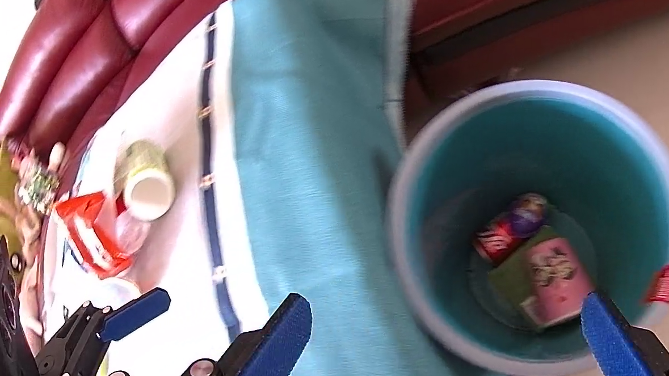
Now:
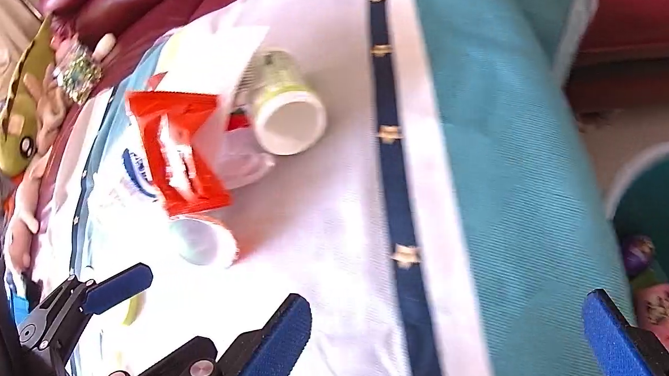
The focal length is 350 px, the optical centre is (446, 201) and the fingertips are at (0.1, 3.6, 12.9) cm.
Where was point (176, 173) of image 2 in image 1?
[94, 253]
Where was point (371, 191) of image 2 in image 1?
[200, 230]
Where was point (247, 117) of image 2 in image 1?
[124, 199]
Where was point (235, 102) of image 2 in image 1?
[115, 191]
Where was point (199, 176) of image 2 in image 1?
[108, 251]
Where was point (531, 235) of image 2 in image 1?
[292, 235]
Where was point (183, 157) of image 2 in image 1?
[95, 240]
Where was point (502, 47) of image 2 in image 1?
[279, 76]
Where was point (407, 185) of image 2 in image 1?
[216, 219]
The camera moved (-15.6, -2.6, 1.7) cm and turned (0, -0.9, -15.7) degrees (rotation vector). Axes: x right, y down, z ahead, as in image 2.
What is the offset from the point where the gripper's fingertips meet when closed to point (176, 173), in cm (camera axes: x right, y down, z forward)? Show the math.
Match in image 1: (94, 253)
Lens distortion: too large to triangulate
Estimated depth ≈ 19.5 cm
Right of the camera ≈ -19.4 cm
Down from the camera ≈ -2.0 cm
Offset = (right, down, depth) - fingertips = (-19.4, -2.0, 19.5) - (0.1, 3.6, 12.9) = (-19.5, -5.6, 6.6) cm
If I closed now, would that point be between the fingertips? no
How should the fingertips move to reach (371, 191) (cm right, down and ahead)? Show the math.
Match in image 1: (200, 230)
Lens distortion: too large to triangulate
Estimated depth ≈ 23.2 cm
Right of the camera = (x - centre x) * depth / focal length = (371 - 446) * 23.2 / 350 = -5.0 cm
Down from the camera = (y - centre y) * depth / focal length = (191 - 201) * 23.2 / 350 = -0.7 cm
Offset = (right, down, depth) - fingertips = (-5.0, -0.7, 23.2) - (0.1, 3.6, 12.9) = (-5.1, -4.3, 10.3) cm
If I closed now, would that point be between the fingertips? no
